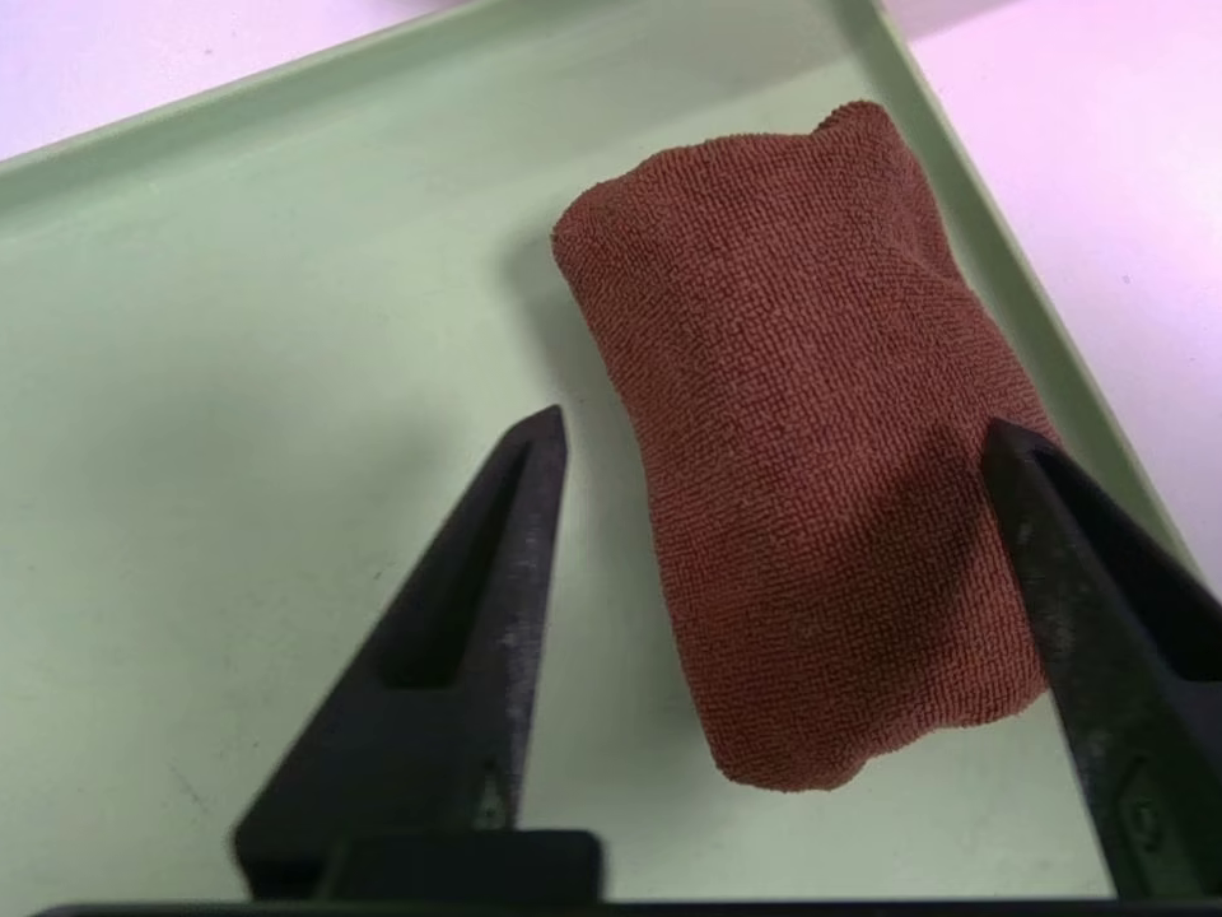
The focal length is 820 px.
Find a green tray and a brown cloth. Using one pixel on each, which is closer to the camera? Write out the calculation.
Green tray: pixel (236, 316), depth ≈ 19.4 cm
Brown cloth: pixel (814, 367), depth ≈ 13.7 cm
Comparison: 13.7 < 19.4
Closer to the camera: brown cloth
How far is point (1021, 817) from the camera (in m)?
0.19
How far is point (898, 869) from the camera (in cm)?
18.4
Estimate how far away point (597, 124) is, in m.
0.21
